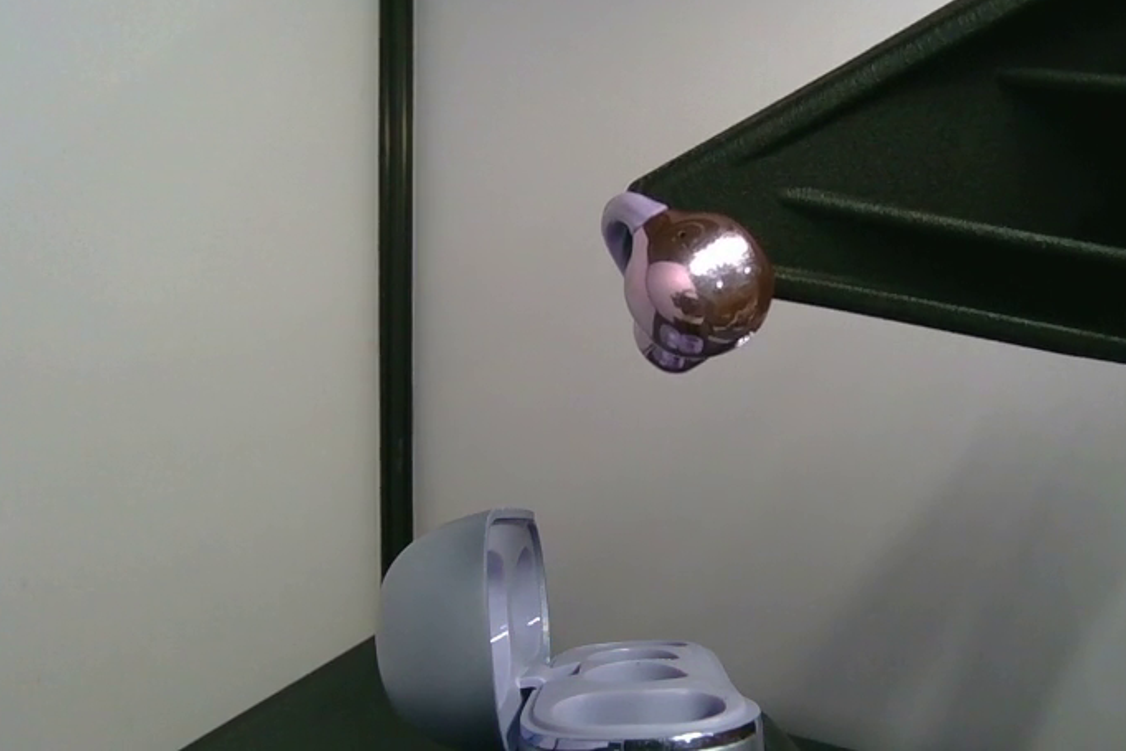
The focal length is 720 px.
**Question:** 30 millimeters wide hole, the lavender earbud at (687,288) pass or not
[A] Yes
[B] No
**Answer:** A

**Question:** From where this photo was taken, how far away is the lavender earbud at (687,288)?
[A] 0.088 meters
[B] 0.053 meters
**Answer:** A

